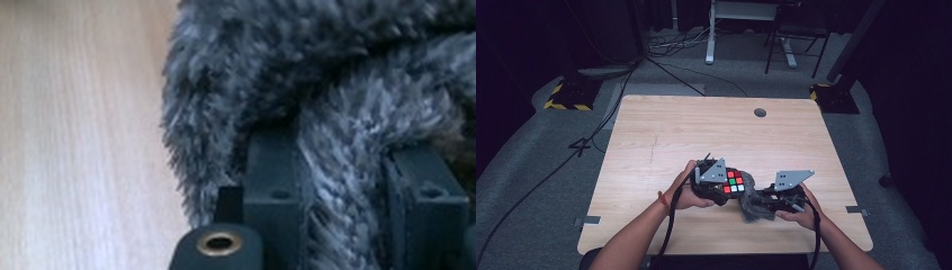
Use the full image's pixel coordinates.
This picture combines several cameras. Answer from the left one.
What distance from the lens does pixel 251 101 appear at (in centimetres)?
9.1

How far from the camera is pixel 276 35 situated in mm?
83

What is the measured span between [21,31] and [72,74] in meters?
0.047

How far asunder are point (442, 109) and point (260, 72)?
32mm

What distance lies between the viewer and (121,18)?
0.277 meters

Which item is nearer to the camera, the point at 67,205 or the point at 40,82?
the point at 67,205

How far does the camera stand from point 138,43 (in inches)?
10.41

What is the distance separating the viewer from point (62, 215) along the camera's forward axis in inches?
8.37

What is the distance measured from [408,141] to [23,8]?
0.255m

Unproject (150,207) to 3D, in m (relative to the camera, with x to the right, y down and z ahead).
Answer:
(-0.033, 0.028, 0.210)

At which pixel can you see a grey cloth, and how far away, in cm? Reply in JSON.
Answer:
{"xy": [408, 31], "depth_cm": 8.4}

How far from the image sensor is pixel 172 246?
199 millimetres

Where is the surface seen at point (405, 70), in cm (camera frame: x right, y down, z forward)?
(2.8, -1.1, 8.7)

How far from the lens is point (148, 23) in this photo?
0.272 meters

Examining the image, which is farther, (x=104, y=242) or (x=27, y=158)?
(x=27, y=158)

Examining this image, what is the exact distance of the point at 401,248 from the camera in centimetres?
7.8

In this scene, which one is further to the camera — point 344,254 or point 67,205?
point 67,205

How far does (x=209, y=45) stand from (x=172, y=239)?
0.413ft
